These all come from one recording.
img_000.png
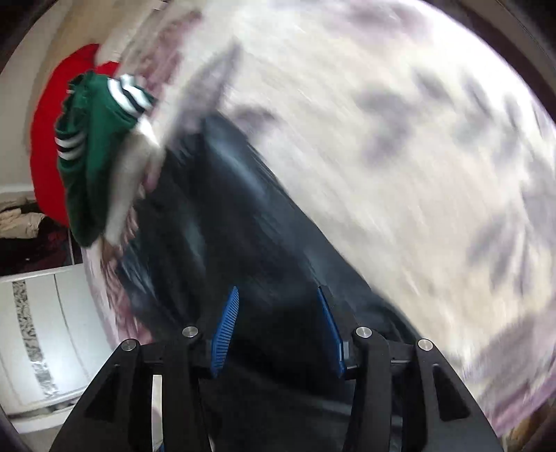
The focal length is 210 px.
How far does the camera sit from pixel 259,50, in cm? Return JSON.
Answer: {"result_cm": 18.8}
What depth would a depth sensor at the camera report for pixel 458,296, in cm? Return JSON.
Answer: {"result_cm": 12.8}
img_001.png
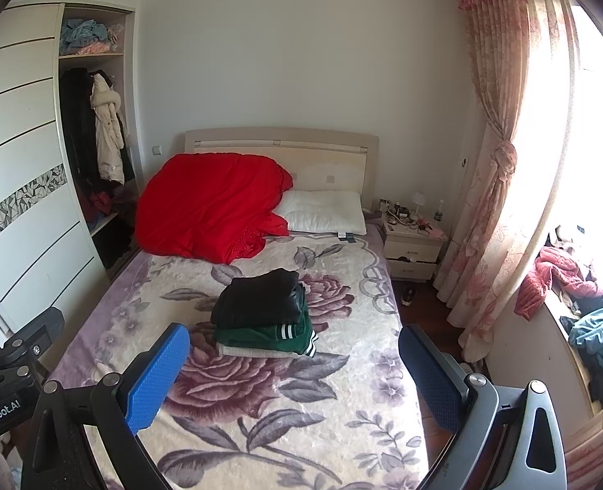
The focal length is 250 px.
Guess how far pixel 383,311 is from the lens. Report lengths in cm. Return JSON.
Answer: {"result_cm": 126.1}
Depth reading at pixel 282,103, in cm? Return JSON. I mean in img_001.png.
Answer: {"result_cm": 208.3}
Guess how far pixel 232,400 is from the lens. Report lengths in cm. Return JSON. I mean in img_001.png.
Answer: {"result_cm": 82.4}
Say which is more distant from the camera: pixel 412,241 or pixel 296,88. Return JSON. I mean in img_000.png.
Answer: {"result": "pixel 296,88"}
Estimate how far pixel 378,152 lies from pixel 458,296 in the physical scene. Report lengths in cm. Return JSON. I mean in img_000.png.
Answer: {"result_cm": 13.4}
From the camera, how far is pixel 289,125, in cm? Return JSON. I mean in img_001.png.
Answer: {"result_cm": 217.8}
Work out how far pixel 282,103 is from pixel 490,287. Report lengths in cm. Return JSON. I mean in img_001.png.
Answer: {"result_cm": 243.1}
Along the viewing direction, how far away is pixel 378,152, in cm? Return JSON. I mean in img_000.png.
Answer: {"result_cm": 15.2}
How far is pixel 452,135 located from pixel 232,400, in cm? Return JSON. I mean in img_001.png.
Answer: {"result_cm": 275.2}
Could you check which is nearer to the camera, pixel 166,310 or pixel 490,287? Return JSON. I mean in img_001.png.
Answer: {"result": "pixel 166,310"}
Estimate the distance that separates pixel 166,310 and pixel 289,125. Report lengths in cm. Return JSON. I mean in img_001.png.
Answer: {"result_cm": 183.9}
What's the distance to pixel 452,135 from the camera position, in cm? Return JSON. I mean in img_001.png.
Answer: {"result_cm": 209.9}
